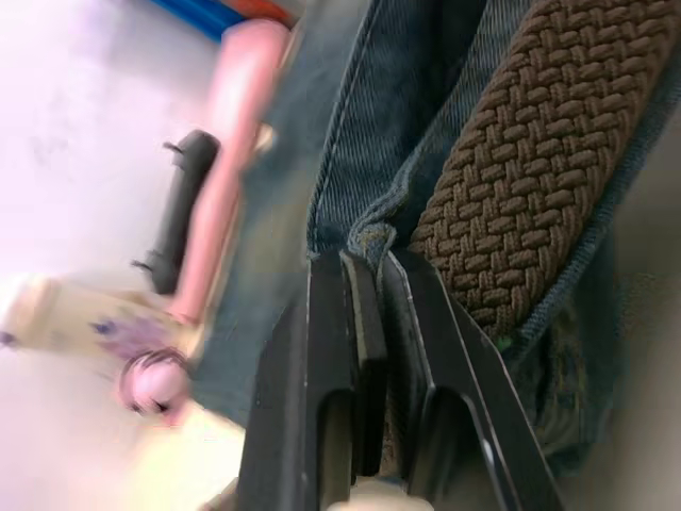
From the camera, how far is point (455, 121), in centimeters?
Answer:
10.6
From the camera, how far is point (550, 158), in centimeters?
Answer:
8.1
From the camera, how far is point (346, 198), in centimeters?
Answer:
11.9
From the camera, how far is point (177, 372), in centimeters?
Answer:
47.4
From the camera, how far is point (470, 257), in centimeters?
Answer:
8.2
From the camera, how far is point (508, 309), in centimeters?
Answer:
7.9
